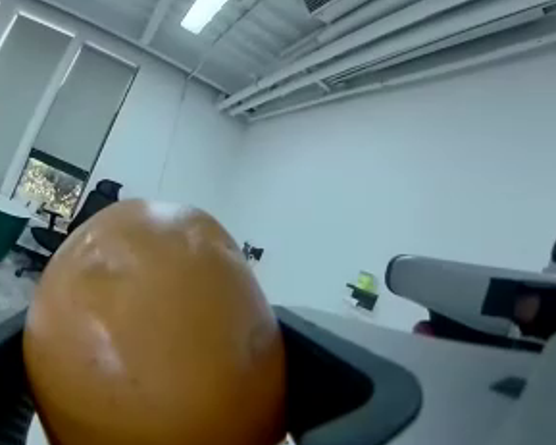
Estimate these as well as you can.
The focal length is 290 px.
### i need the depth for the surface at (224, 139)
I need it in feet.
11.5 feet.

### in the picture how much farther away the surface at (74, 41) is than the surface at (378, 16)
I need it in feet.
2.0 feet.

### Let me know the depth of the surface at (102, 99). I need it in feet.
8.5 feet.

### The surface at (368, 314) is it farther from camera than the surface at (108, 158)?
No.

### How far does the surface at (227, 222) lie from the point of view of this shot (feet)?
10.3 feet.

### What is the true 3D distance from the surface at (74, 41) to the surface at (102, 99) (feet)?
2.5 feet.

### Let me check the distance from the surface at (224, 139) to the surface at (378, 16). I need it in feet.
7.6 feet.

